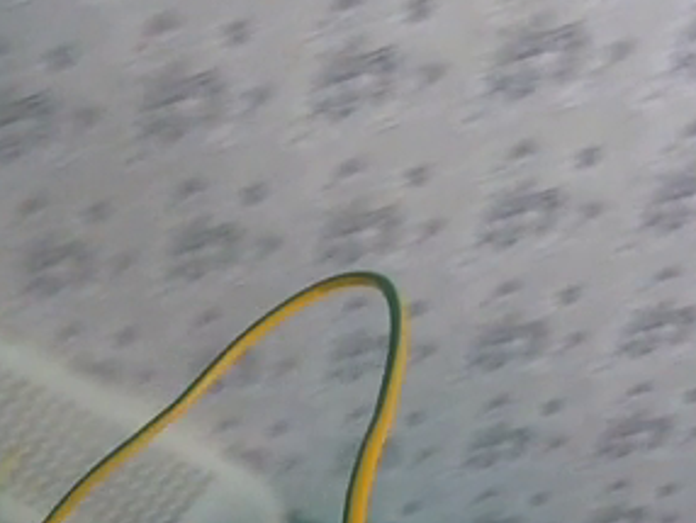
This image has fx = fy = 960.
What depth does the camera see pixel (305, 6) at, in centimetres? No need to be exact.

46

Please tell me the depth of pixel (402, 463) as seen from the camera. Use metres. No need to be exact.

0.63

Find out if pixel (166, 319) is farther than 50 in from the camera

No

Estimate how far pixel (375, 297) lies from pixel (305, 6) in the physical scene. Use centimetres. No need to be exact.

17

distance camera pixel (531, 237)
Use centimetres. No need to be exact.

52

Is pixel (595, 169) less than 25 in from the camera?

Yes

